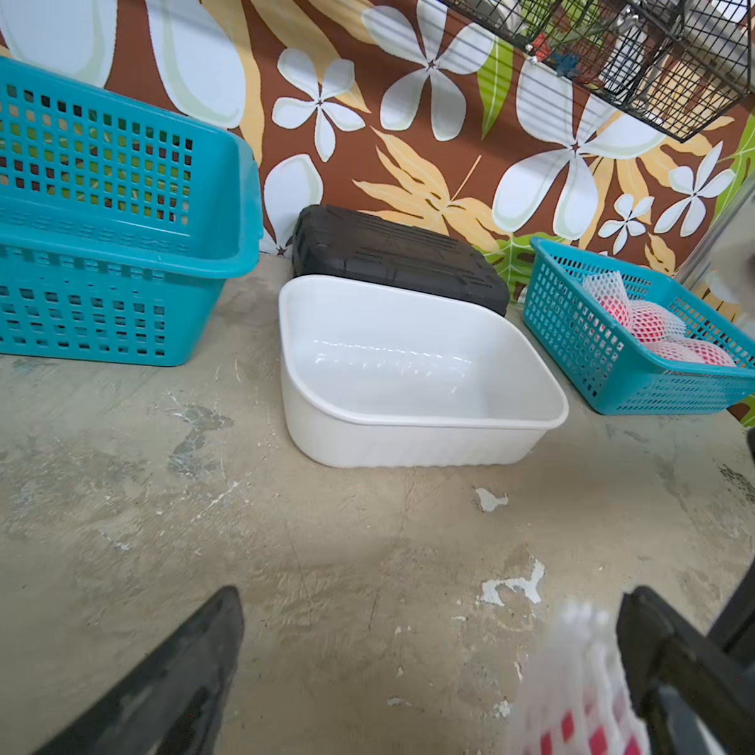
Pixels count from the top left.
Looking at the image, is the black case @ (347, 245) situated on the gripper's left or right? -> left
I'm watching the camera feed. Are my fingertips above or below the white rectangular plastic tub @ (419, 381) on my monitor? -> below
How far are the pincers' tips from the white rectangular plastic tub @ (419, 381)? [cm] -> 32.9 cm
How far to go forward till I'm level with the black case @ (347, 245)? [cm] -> 37.4 cm
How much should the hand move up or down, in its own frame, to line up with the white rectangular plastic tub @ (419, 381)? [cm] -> 10.9 cm down
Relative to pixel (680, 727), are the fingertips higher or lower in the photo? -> higher
